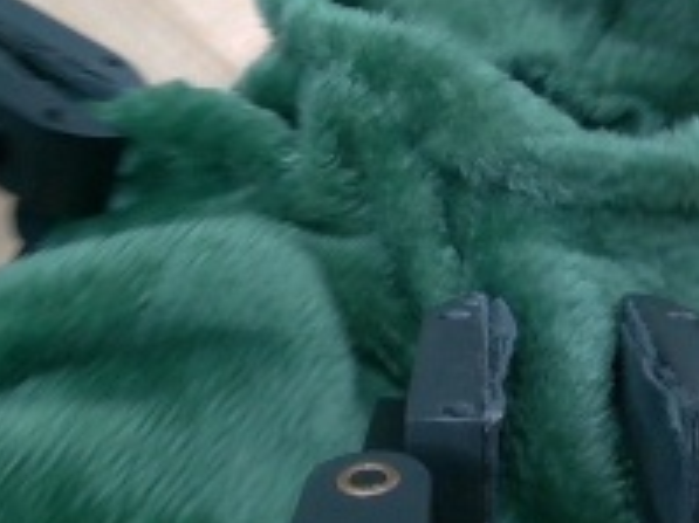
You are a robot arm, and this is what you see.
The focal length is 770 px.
Q: More than 3 cm between the camera and the spot at pixel (683, 429)?
A: Yes.
Q: How long would a straight line from the spot at pixel (307, 233) to the spot at pixel (553, 296) be? No need to be exact.
A: ~4 cm.
Q: Relative to the camera, is the spot at pixel (560, 279) farther off than the spot at pixel (198, 103)?
A: No.
Q: Tell me the distance from the camera to the spot at pixel (307, 233). No need to be exact.
A: ~12 cm.
Q: Depth of the spot at pixel (29, 422) from the viewer? No need to be exact.
A: ~9 cm.
Q: If I'm looking through this camera, how far away is the spot at pixel (553, 296)? No need to be exact.
A: ~10 cm.
Q: What's the range from the camera to the spot at pixel (12, 342)? No need to be exact.
A: ~10 cm.
